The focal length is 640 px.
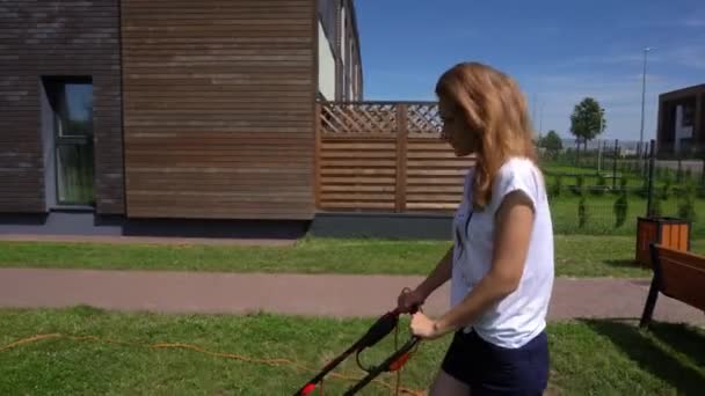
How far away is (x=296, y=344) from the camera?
15.7 feet

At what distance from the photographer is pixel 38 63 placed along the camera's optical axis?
34.5ft

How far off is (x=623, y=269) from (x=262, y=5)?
658 centimetres

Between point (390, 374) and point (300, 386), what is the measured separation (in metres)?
0.64

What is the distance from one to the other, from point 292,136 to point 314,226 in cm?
156

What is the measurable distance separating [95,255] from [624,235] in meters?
8.68

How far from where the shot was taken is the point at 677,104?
6309cm

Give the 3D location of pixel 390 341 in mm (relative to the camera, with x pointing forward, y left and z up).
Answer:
(4957, -293, -1115)

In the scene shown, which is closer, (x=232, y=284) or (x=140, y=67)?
(x=232, y=284)

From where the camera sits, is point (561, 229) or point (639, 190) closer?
point (561, 229)

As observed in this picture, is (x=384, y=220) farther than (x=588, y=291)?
Yes

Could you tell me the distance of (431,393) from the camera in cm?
225

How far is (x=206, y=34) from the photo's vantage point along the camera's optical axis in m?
10.2

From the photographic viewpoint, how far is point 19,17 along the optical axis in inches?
412

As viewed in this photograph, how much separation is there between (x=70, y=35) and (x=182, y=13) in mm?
1930

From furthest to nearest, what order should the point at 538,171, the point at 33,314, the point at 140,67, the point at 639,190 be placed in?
the point at 639,190 > the point at 140,67 > the point at 33,314 > the point at 538,171

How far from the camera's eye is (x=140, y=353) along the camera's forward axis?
15.0 feet

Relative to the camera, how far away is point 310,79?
10141mm

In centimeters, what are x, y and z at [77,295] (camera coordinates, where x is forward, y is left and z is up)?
(630, 272, -97)

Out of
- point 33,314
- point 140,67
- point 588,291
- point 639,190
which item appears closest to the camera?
point 33,314

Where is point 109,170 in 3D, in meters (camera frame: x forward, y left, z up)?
(10.73, 4.09, 0.46)

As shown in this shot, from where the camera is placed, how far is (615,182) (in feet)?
72.3

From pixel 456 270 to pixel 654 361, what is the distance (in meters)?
3.11
